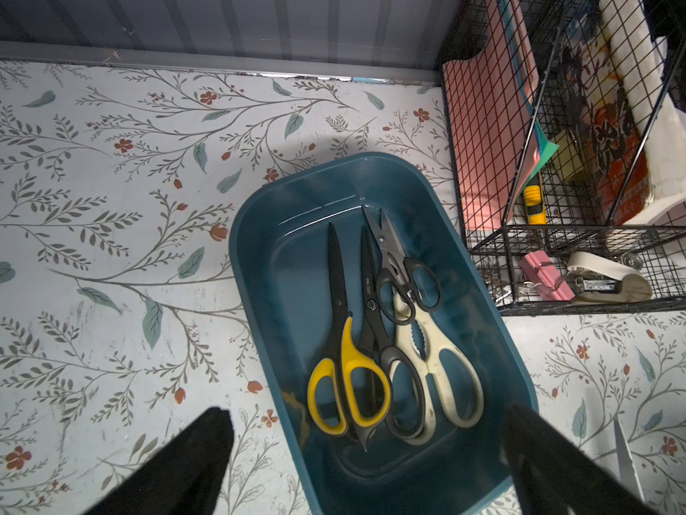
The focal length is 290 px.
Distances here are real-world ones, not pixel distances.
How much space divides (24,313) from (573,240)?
483 mm

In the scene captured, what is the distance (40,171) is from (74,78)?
10.4 centimetres

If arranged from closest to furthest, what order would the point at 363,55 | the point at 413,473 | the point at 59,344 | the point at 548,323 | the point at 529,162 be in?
the point at 529,162, the point at 413,473, the point at 59,344, the point at 548,323, the point at 363,55

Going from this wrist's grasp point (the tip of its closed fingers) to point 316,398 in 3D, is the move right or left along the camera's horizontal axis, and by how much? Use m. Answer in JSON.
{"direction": "left", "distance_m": 0.029}

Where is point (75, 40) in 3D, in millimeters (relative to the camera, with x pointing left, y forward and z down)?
(311, 361, -238)

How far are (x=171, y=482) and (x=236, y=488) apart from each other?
19.6 centimetres

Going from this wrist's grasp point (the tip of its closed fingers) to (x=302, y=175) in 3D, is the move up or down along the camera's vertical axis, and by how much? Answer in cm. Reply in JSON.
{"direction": "up", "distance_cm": 11.1}

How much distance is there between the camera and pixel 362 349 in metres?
0.247

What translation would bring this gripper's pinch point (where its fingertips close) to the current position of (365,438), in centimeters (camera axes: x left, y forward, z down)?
(-1.1, 12.2, 7.7)

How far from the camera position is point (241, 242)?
0.722 ft

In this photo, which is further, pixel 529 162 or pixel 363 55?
pixel 363 55

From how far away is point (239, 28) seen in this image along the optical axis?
344 mm

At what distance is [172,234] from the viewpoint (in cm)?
28.0

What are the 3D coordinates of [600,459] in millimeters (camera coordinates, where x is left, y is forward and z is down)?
(-230, 240, 169)

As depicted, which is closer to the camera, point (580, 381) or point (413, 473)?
point (413, 473)

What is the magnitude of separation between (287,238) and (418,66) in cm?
29.2

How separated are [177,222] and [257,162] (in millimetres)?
94

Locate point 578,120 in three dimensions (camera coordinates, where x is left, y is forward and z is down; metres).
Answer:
(-0.241, 0.277, -0.131)

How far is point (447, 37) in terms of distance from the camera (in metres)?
0.345

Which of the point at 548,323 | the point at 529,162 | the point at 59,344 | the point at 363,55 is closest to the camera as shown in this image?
the point at 529,162

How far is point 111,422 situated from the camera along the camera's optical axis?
0.235m

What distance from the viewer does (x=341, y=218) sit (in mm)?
290

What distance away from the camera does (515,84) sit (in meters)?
0.210

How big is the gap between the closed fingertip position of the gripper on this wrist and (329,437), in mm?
166

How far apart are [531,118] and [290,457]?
298 mm

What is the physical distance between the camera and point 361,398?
243mm

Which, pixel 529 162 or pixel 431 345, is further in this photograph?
pixel 431 345
